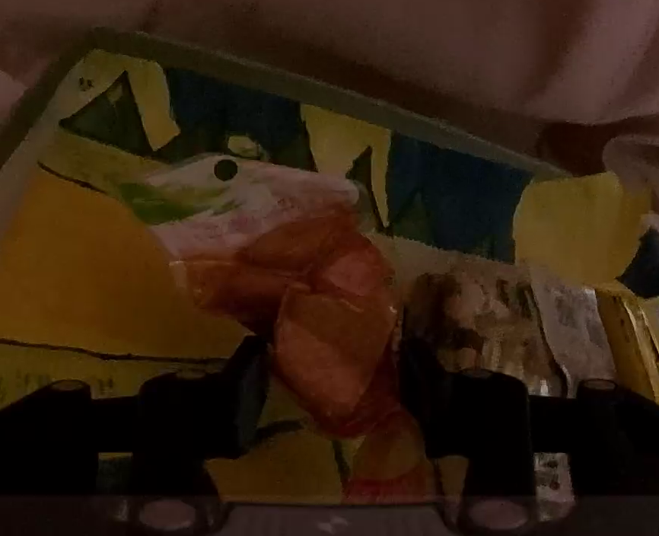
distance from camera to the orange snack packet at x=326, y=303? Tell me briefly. It's 0.153 metres away.
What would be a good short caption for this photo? Gripper over crinkled packets on a colourful tray
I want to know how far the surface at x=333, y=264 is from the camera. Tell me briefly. 0.160 metres from the camera.
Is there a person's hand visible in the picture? No, there is no hand in view.
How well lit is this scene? It is quite dim, with dark, muted colours throughout.
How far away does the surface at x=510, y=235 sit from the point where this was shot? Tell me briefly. That's 0.326 metres.
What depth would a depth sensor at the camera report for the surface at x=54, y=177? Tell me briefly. The depth is 0.215 metres.
